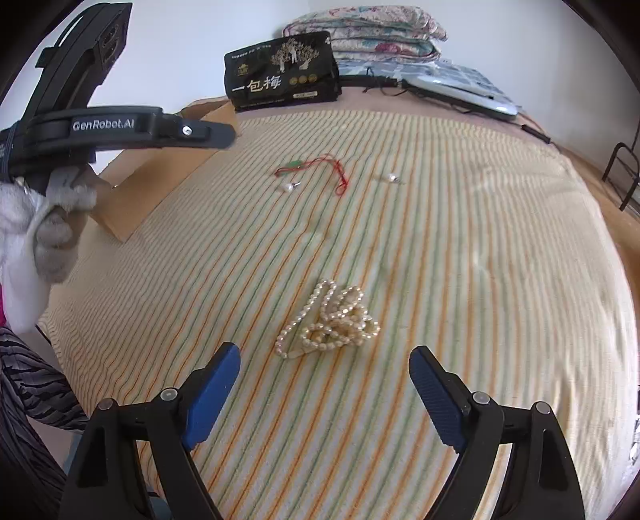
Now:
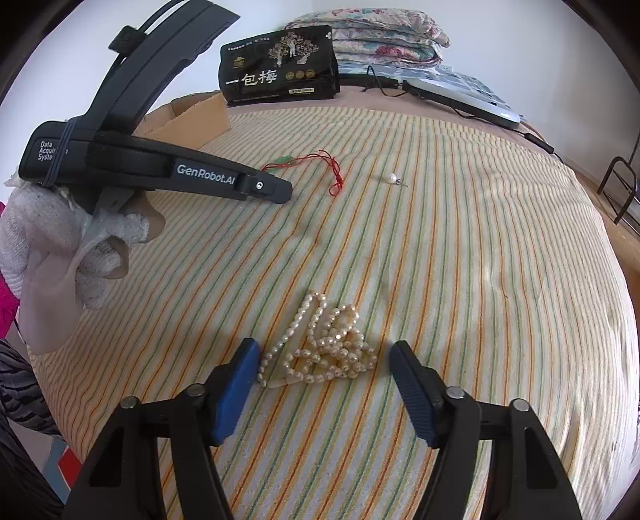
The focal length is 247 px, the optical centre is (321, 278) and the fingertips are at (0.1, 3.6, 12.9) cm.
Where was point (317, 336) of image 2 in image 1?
[328, 311]
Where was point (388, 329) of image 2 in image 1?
[388, 304]
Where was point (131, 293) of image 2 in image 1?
[162, 286]
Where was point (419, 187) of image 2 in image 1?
[415, 184]
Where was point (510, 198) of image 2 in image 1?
[501, 189]
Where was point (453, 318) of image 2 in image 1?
[445, 296]
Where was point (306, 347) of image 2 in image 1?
[319, 321]
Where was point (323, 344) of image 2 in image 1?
[332, 317]
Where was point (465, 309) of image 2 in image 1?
[455, 288]
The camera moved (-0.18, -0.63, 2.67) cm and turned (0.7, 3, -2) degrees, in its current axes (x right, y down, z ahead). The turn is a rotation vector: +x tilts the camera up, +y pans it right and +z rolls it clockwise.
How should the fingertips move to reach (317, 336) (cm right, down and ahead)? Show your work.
Match in image 1: (328, 311)
Lens distortion: small
Corrected for the turn = (328, 311) rotated by (-0.7, -3, 2) degrees = (314, 314)
Parallax in y = 314 - 336 = -22 px
Pixels from centre = 314 - 278 = 36 px
Depth = (focal length × move down - pixels from centre × move ahead) / parallax = (247 × (-0.63) - 36 × 2.67) / (-22) = (-155.61 - 96.12) / (-22) = -251.73 / (-22) = 11.4 cm
Right of the camera = (x - centre x) × depth / focal length = (317 - 321) × 11.4 / 247 = -0.2 cm
Down from the camera = (y - centre y) × depth / focal length = (336 - 278) × 11.4 / 247 = 2.7 cm
Offset = (right, down, depth) - fingertips = (-0.2, 2.7, 11.4) - (0.1, 3.6, 12.9) = (-0.3, -0.9, -1.5) cm
If I closed now, would that point be between the fingertips? maybe
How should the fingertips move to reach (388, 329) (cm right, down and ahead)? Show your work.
Match in image 1: (388, 304)
Lens distortion: small
Corrected for the turn = (388, 304) rotated by (-0.7, -3, 2) degrees = (373, 309)
Parallax in y = 309 - 329 = -20 px
Pixels from centre = 309 - 278 = 31 px
Depth = (focal length × move down - pixels from centre × move ahead) / parallax = (247 × (-0.63) - 31 × 2.67) / (-20) = (-155.61 - 82.77) / (-20) = -238.38 / (-20) = 11.9 cm
Right of the camera ≈ 3.4 cm
Down from the camera ≈ 2.6 cm
Offset = (right, down, depth) - fingertips = (3.4, 2.6, 11.9) - (0.1, 3.6, 12.9) = (3.3, -1.0, -1.0) cm
If I closed now, would that point be between the fingertips? maybe
